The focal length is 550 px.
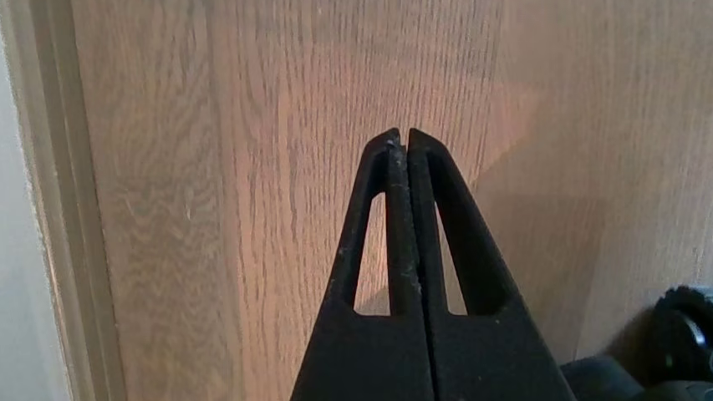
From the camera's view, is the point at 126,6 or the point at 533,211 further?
the point at 533,211

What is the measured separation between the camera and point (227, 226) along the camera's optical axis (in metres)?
0.54

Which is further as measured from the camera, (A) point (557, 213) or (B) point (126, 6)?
(A) point (557, 213)

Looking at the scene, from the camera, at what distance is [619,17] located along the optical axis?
464 mm

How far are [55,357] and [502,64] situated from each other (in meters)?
0.48

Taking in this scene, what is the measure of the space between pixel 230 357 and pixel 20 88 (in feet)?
1.12

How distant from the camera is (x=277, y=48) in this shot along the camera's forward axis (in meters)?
0.47

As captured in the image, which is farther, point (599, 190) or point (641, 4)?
point (599, 190)

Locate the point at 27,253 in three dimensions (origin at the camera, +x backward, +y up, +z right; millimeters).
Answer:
(-445, -43, -268)

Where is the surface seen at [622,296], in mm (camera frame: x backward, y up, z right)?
(-572, -99, 275)

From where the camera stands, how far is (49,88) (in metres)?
0.43

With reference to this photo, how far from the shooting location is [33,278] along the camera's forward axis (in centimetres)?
45.6

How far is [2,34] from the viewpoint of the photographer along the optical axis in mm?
389

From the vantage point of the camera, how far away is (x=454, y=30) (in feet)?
1.54

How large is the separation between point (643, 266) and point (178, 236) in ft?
1.54

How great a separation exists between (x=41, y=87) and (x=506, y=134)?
1.295 feet

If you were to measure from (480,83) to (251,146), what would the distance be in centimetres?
21.7

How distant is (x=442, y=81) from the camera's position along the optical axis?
0.49 metres

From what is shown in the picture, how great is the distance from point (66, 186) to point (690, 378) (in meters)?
0.56

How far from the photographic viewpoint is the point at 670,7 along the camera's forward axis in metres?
0.46

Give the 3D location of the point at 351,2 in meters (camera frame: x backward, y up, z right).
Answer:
(-0.460, 0.169, -0.005)
